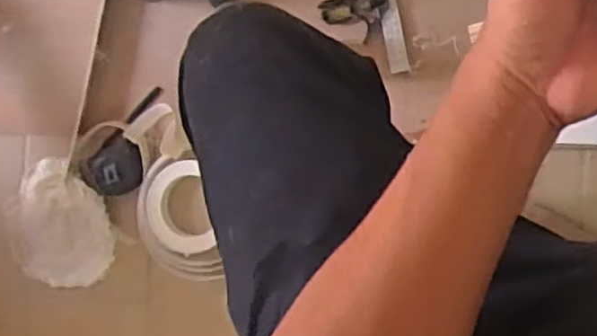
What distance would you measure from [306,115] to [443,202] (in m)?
0.17

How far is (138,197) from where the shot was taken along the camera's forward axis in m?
1.04

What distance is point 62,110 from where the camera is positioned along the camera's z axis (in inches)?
44.61

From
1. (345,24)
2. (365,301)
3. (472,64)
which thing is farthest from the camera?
(345,24)

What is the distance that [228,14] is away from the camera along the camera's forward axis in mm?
543

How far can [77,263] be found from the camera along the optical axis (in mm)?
1086

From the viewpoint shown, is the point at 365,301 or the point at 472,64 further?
the point at 472,64

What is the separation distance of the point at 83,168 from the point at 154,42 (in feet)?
0.67

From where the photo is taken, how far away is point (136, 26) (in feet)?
3.44

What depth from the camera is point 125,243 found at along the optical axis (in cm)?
105.4

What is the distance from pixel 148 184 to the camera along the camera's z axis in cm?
104.1

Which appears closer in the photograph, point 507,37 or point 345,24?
point 507,37

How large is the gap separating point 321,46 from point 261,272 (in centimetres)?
20.4

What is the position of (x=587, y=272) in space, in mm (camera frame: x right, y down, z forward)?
(176, 64, 410)

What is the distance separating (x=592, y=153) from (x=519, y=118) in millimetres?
630

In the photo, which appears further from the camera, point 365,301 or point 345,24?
point 345,24

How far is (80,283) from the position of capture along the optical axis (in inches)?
43.49

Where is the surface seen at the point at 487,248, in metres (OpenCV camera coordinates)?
(0.093, 0.039, 0.335)

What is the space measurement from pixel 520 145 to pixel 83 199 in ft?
2.67

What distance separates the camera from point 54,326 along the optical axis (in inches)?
48.92

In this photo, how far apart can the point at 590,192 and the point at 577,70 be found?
632 mm

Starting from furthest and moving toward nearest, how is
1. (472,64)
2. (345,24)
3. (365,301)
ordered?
(345,24), (472,64), (365,301)

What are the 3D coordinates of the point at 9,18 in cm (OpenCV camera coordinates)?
(-41.5, -22.2, 109.4)
